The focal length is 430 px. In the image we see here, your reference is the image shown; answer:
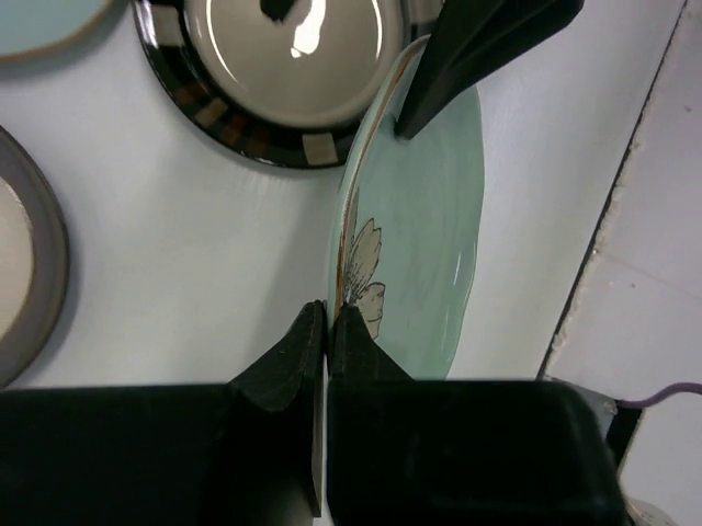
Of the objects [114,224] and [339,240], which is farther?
[114,224]

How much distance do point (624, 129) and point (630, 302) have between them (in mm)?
165

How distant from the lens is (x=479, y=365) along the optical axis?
1.271 ft

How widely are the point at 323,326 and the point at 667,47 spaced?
0.47 meters

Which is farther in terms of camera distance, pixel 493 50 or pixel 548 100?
pixel 548 100

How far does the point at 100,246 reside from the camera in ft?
1.02

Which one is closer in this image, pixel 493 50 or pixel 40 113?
pixel 493 50

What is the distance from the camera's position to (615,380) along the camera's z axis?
41.8 centimetres

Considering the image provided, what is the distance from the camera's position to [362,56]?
0.33 meters

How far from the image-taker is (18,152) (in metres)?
0.27

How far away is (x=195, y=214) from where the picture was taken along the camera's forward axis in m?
0.32

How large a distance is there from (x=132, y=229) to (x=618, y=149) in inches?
16.84

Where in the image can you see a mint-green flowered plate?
[422, 241]

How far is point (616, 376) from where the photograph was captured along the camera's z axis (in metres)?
0.42

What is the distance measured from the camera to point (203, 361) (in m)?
0.33

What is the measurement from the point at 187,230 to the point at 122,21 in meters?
0.15

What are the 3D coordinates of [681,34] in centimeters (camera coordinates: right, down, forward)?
(30.7, -21.5, 40.0)

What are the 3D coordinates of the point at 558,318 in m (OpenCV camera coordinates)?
(0.192, 0.052, 0.402)
